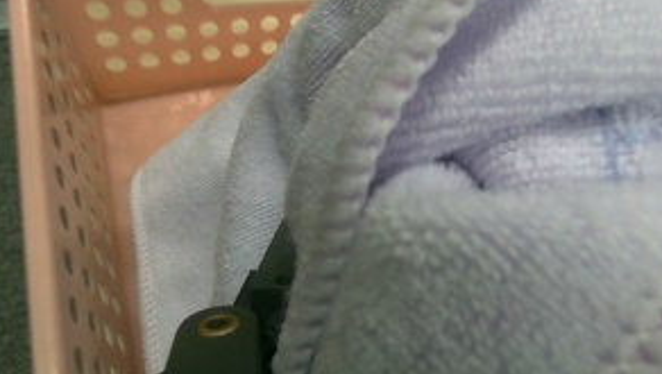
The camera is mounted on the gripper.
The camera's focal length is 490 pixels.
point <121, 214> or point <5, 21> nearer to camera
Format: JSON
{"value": "point <121, 214>"}
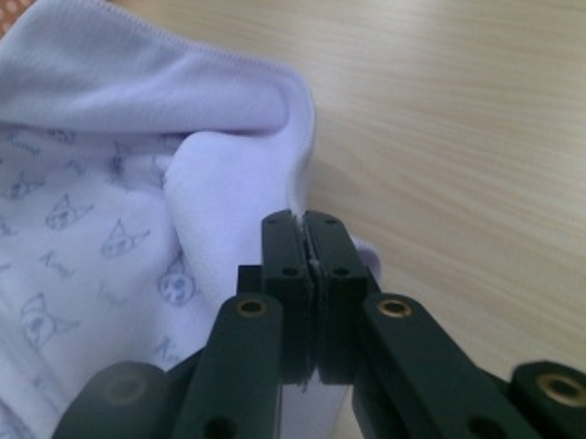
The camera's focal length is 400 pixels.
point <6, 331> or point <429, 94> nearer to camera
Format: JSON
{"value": "point <6, 331>"}
